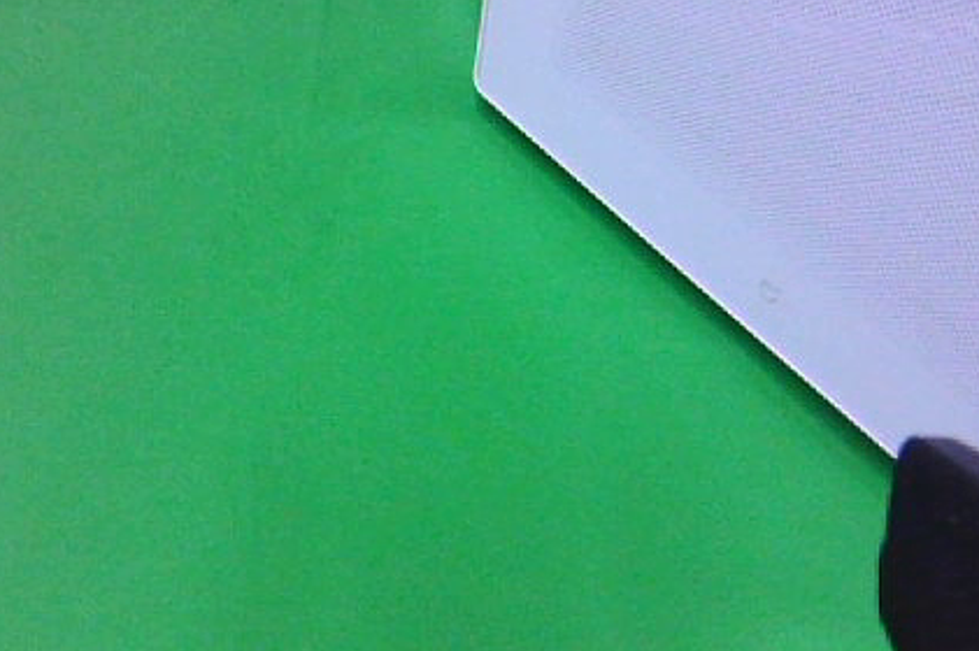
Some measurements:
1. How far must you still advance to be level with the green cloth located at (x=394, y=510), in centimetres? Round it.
About 24 cm
